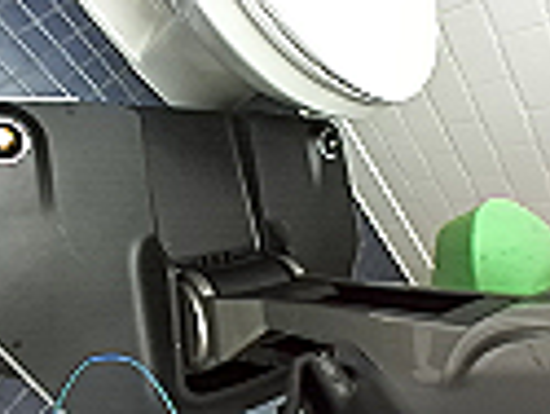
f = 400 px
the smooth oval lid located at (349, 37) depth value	52.7 centimeters.
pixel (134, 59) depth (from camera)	80.7 centimeters.
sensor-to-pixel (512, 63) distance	74.8 centimeters.
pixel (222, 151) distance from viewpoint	66.3 centimeters.
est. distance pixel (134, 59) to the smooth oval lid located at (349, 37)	48.8 centimeters.
